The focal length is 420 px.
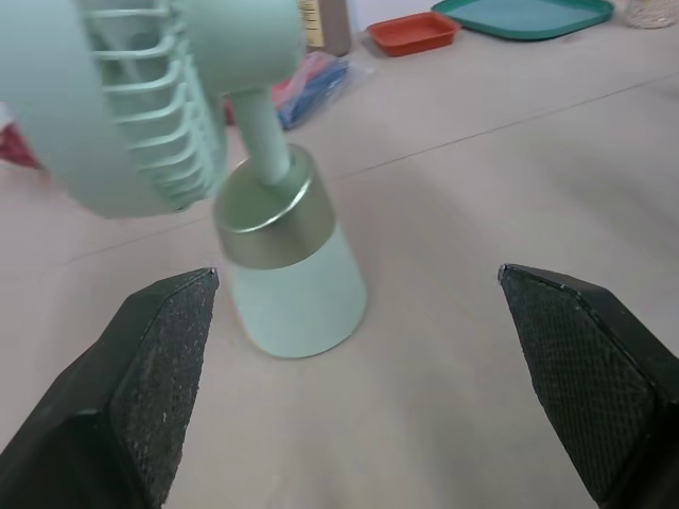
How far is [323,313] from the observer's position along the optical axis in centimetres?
22.7

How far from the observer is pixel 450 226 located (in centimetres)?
29.4

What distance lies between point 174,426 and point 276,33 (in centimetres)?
12.4

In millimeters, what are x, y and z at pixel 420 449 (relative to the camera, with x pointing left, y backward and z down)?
(-36, -187, 89)

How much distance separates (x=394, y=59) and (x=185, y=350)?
0.550m

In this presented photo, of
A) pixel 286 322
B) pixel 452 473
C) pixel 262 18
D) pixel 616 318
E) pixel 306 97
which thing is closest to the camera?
pixel 616 318

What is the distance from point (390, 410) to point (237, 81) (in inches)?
6.36

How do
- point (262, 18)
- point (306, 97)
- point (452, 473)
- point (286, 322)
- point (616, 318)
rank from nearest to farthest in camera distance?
point (616, 318), point (262, 18), point (452, 473), point (286, 322), point (306, 97)

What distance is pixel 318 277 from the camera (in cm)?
21.5

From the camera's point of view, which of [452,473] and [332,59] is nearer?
[452,473]

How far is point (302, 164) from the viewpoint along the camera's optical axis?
20.0 centimetres

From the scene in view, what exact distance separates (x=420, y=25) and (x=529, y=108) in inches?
11.56

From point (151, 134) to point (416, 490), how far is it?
0.169m

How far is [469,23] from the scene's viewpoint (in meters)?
0.579

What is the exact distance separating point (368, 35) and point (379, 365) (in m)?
0.569

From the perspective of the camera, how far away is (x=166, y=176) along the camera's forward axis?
0.129 metres

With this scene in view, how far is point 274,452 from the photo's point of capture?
19.8 centimetres

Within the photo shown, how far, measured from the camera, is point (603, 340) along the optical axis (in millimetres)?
66

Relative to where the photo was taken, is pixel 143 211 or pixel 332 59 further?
pixel 332 59

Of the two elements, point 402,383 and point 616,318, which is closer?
point 616,318

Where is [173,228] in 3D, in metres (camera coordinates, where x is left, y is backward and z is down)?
(0.139, -0.345, -0.019)

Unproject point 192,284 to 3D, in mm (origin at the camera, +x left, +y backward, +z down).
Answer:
(31, -86, 7)

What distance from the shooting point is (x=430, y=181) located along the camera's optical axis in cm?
33.6
